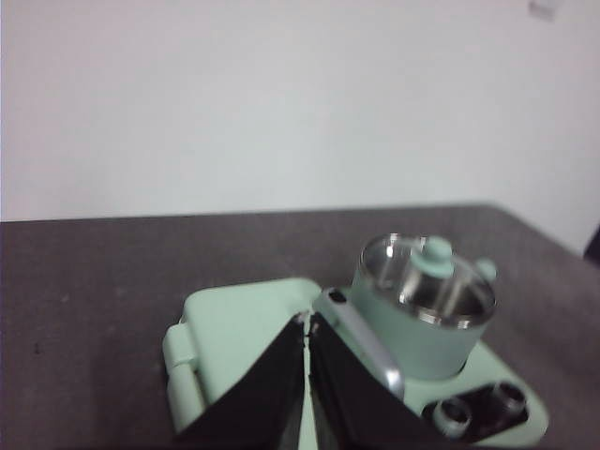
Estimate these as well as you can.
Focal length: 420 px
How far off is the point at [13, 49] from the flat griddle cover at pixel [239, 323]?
It comes to 46.3 centimetres.
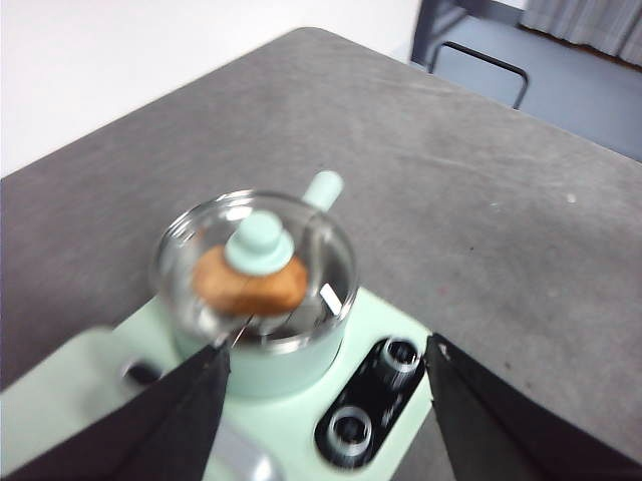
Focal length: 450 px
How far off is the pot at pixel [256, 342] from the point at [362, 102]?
It comes to 57.5 centimetres.
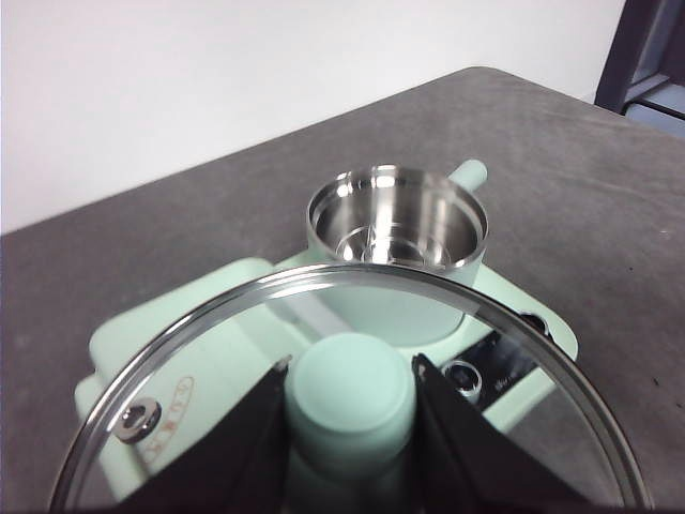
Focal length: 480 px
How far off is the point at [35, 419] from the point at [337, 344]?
It comes to 43.6 centimetres.
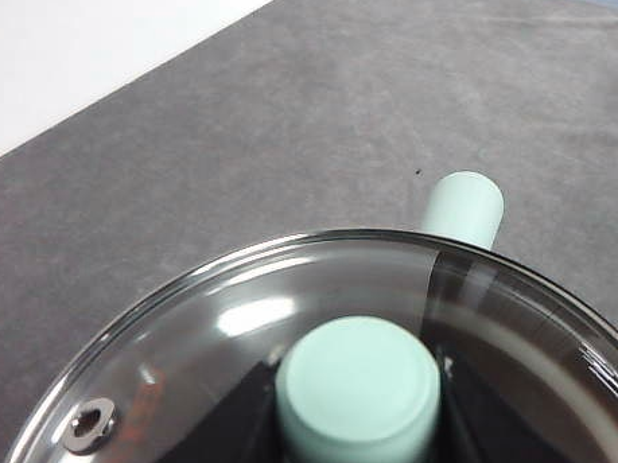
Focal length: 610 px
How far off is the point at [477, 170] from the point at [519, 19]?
It comes to 27.1 centimetres.
